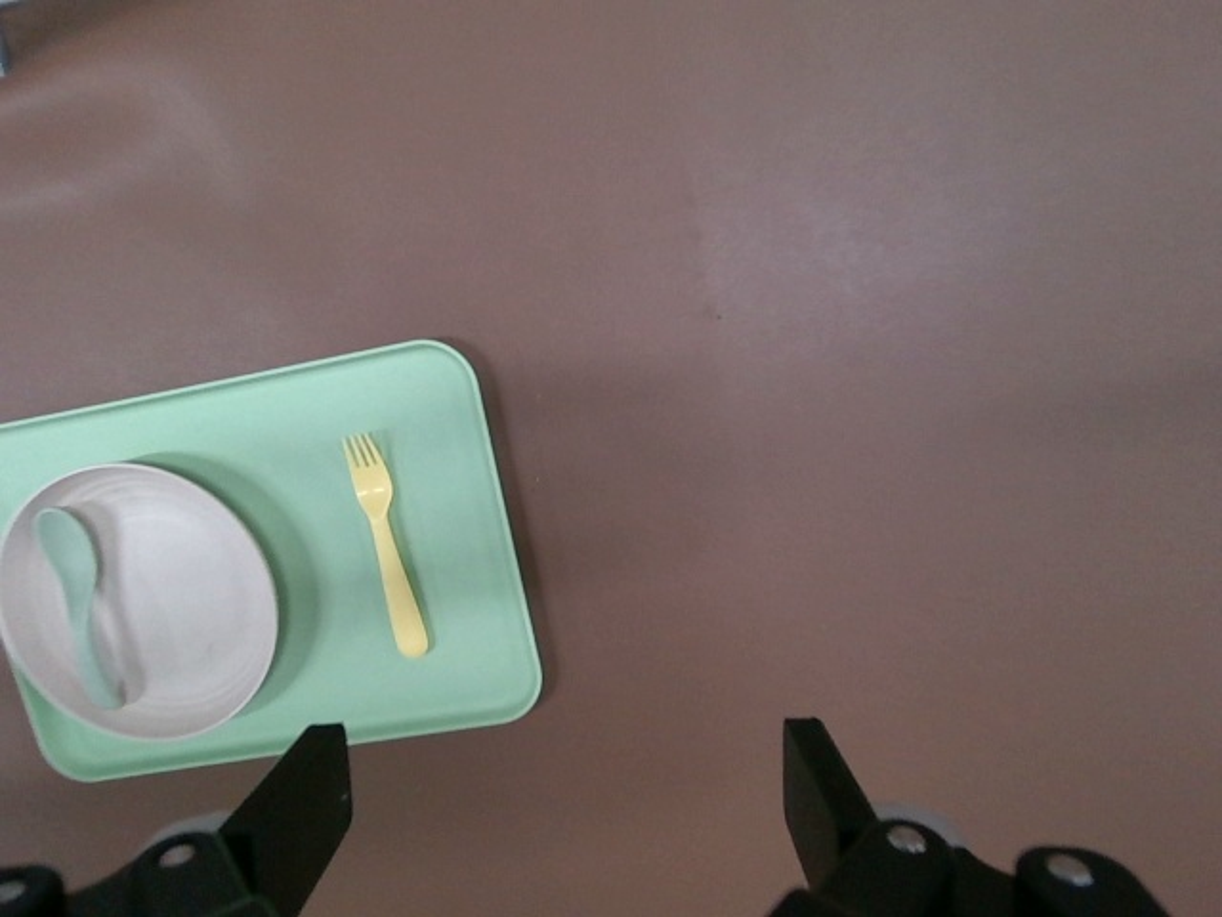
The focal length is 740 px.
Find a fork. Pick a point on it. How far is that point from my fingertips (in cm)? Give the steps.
Where the fingertips would meet: at (567, 730), depth: about 16.4 cm
Fork: at (371, 476), depth: about 49.2 cm
Forward = object depth - fingertip depth = 49.2 - 16.4 = 32.8 cm
Right of the fingertips: about -15.2 cm
Down from the fingertips: about -5.0 cm
Distance = sqrt(forward^2 + right^2 + down^2) = sqrt(32.8^2 + (-15.2)^2 + (-5.0)^2) = 36.5 cm
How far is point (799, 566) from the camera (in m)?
0.487
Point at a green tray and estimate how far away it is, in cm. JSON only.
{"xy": [252, 438], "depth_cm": 49.5}
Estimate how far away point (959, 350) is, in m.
0.455
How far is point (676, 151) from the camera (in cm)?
44.5
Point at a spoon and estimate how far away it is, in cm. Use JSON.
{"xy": [65, 539], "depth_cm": 50.4}
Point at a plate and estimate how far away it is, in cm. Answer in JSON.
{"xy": [184, 606], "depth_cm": 52.1}
